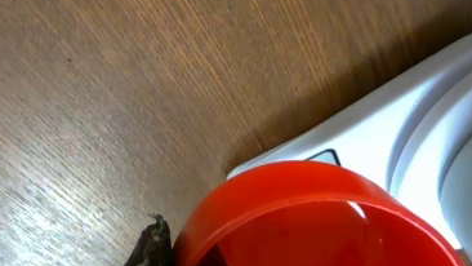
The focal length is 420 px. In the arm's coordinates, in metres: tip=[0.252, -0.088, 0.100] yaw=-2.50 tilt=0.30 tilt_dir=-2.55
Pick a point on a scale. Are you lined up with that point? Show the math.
Scale: pixel (396, 137)
Spot straight below the gripper: (112, 65)
Gap right in the picture ≈ 0.148 m
Gap up in the picture ≈ -0.048 m
Picture right, in the arm's axes = (cos(yaw), sin(yaw)) = (cos(-2.50), sin(-2.50)) = (-0.801, -0.598)
Picture up, in the arm's axes = (-sin(yaw), cos(yaw)) = (0.598, -0.801)
Move = gap right × picture right + gap up × picture up = 0.148 × (-0.801, -0.598) + (-0.048) × (0.598, -0.801) = (-0.147, -0.050) m
Goal = tip + move = (0.252, -0.088) + (-0.147, -0.050) = (0.105, -0.138) m
Length of the move = √((-0.147)² + (-0.050)²) = 0.155 m
Lined up (within 0.02 m)? 0.155 ≥ 0.02, so no
